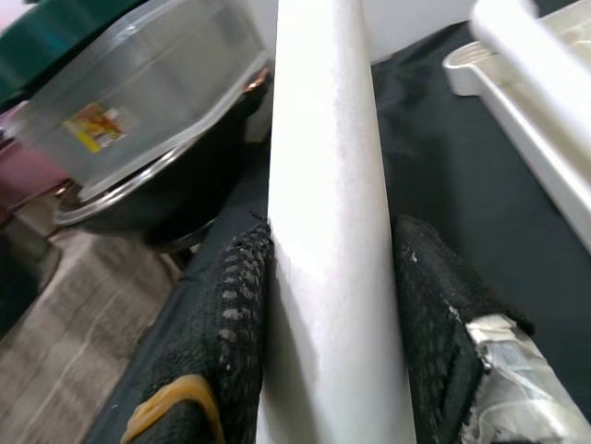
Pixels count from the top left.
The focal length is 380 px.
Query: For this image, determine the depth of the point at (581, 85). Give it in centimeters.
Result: 17.5 centimeters
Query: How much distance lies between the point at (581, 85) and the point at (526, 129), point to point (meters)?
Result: 0.042 meters
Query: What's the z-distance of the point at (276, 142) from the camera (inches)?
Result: 4.2 inches
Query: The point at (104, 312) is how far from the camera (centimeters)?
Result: 60.9 centimeters
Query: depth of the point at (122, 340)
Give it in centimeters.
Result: 62.6 centimeters
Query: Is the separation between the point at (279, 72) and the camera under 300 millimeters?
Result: Yes
